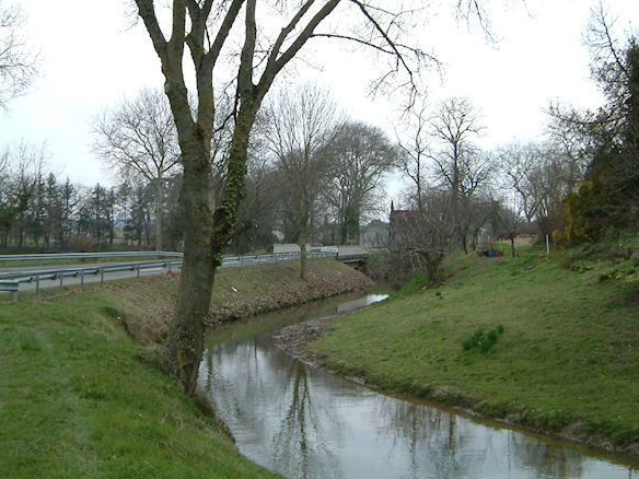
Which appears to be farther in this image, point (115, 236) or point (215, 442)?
point (115, 236)

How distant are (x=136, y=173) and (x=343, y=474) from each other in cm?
3983

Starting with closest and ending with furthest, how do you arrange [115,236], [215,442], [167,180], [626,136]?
1. [215,442]
2. [626,136]
3. [167,180]
4. [115,236]

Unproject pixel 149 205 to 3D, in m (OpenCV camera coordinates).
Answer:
(-21.63, -4.38, 70.20)

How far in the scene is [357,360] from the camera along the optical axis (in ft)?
54.4

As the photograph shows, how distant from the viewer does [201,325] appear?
863 centimetres

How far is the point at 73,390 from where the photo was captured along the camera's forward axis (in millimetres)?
7204

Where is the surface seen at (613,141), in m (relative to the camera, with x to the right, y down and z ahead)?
(5.96, -1.99, 11.16)

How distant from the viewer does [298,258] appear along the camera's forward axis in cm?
4733

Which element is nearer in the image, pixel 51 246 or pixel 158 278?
pixel 158 278

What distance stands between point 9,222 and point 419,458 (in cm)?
1526

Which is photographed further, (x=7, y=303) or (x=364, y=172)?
(x=364, y=172)

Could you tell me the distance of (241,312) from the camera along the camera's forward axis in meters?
28.6

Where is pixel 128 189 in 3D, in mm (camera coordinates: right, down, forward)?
(-24338, -6350, 70386)

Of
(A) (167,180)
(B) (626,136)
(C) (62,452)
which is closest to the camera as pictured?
(C) (62,452)

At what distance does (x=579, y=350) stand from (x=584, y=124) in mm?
4987

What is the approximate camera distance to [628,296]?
46.2 feet

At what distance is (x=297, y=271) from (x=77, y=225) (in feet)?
118

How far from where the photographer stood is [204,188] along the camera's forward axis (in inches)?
333

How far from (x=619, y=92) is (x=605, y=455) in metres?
6.95

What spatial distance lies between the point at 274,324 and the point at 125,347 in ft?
52.8

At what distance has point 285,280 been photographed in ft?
126

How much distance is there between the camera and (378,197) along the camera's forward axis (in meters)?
65.5
